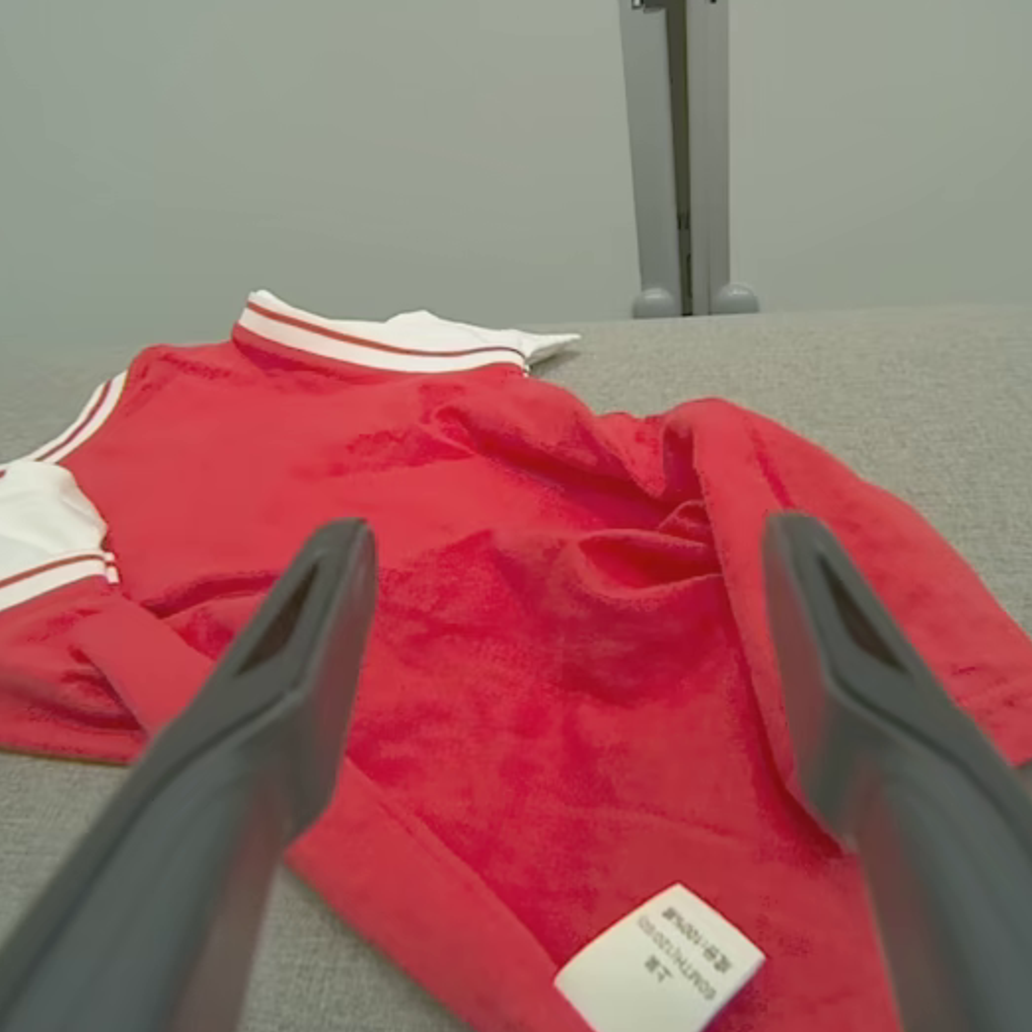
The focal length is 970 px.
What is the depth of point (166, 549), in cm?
33.3
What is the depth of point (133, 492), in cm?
37.4
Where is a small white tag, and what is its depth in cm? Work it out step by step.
Pixel: (660, 969)
Edges: (603, 932), (708, 1023)
Span in the image = √((708 - 603)² + (1023 - 932)²) = 139 px
Physical span ≈ 2.4 cm
Depth = focal length × physical span / span in the image = 970 × 2.4 / 139 = 16.7 cm
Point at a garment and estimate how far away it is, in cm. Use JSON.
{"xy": [573, 758], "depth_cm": 23.7}
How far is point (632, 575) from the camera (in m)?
0.25
